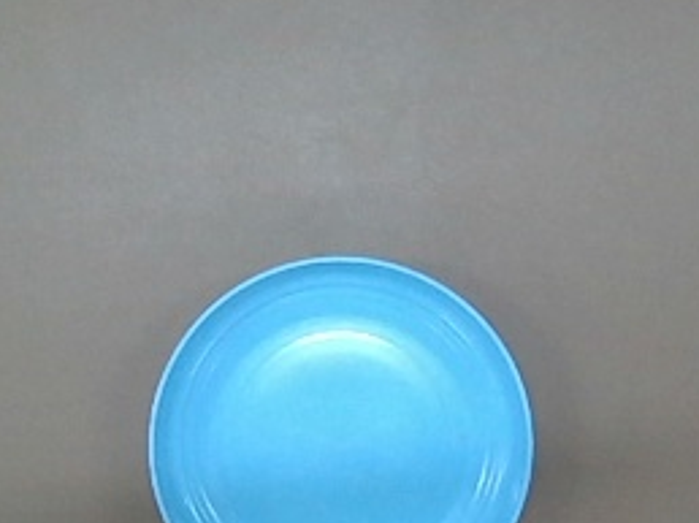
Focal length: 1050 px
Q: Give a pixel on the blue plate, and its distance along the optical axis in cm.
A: column 342, row 445, 55.3 centimetres
